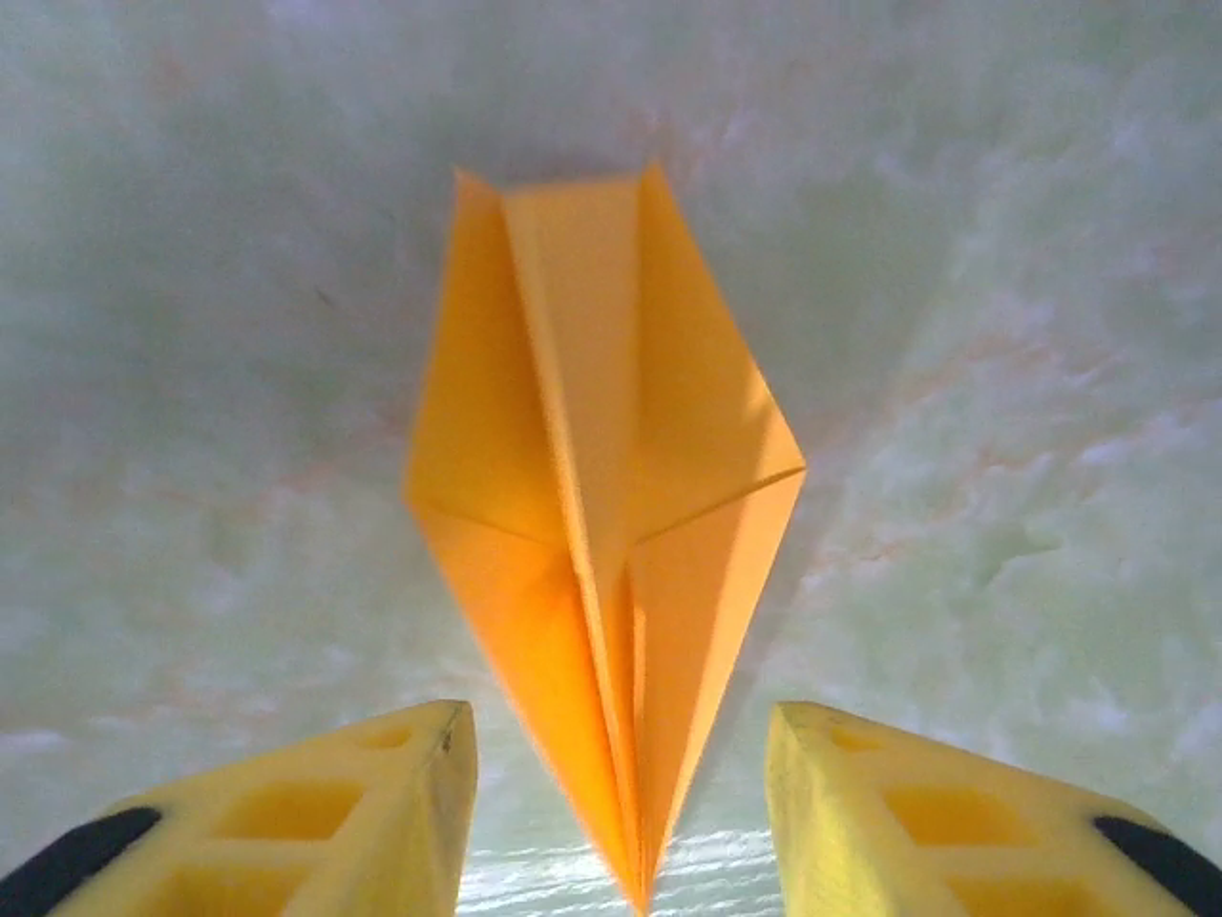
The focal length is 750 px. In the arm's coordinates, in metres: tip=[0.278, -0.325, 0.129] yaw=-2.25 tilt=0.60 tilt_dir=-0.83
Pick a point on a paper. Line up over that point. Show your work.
Paper: at (608, 469)
Going straight down, the gripper lands at: (583, 611)
Offset right in the image ≈ 0.005 m
Offset up in the image ≈ 0.035 m
Image right, in the arm's axes = (cos(yaw), sin(yaw)) = (cos(-2.25), sin(-2.25)) = (-0.628, -0.778)
Image up, in the arm's axes = (-sin(yaw), cos(yaw)) = (0.778, -0.628)
Move = offset right × image right + offset up × image up = 0.005 × (-0.628, -0.778) + 0.035 × (0.778, -0.628) = (0.024, -0.026) m
New position = tip + move = (0.278, -0.325) + (0.024, -0.026) = (0.302, -0.351) m
Distance to move = √(0.024² + (-0.026)²) = 0.035 m
Lined up before moving (within 0.02 m)? 0.035 ≥ 0.02, so no
